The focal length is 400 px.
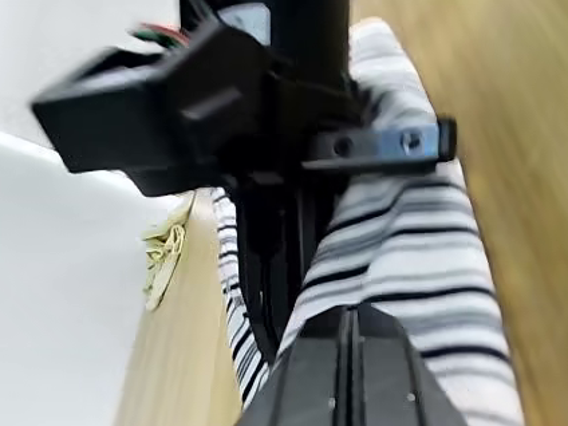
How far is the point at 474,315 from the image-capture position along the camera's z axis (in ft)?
0.292

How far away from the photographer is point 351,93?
0.148 metres

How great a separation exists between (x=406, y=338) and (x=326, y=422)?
0.028 meters

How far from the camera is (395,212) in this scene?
0.402ft

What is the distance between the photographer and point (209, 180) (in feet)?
0.432

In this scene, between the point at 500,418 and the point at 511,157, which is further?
the point at 511,157

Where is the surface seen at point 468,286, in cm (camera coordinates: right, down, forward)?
(4.6, 1.8, 9.6)

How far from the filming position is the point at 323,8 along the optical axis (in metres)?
0.134

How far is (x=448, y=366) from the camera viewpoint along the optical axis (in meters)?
0.081

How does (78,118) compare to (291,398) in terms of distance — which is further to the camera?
(78,118)

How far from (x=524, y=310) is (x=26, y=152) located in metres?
1.011

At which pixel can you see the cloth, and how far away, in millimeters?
[446,256], 106 millimeters

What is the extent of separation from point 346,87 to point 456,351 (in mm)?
94

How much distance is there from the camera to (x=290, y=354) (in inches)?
3.04

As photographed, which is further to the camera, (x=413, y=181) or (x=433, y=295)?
(x=413, y=181)

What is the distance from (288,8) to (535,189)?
0.289ft

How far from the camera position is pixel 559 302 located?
0.085m

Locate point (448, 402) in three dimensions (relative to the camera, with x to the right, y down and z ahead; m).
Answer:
(0.027, 0.031, 0.060)
